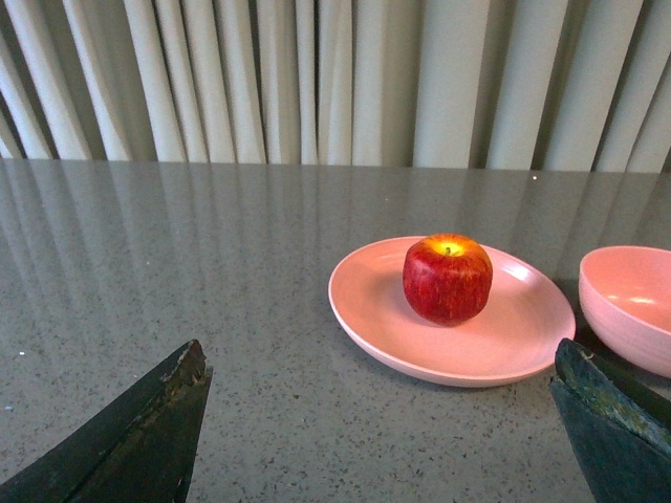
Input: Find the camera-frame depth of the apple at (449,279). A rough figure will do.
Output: about 31 centimeters
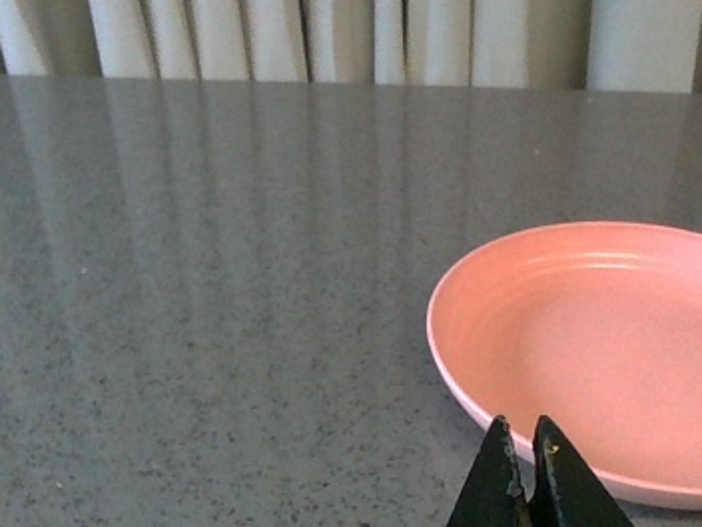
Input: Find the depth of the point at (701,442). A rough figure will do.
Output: about 31 centimeters
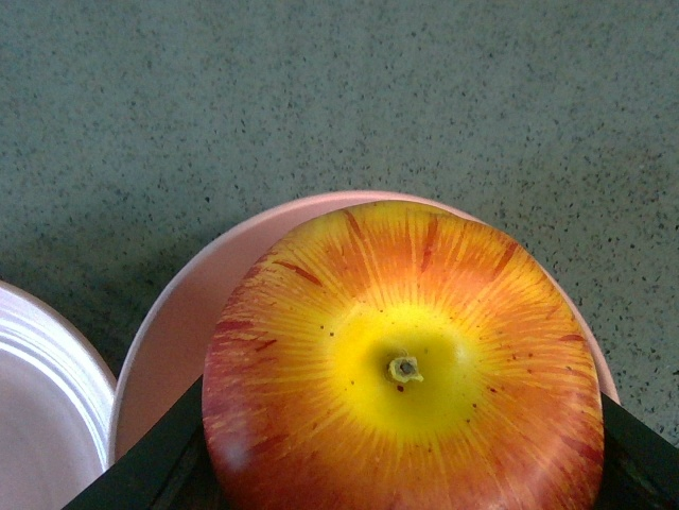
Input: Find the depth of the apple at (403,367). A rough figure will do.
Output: about 7 centimeters
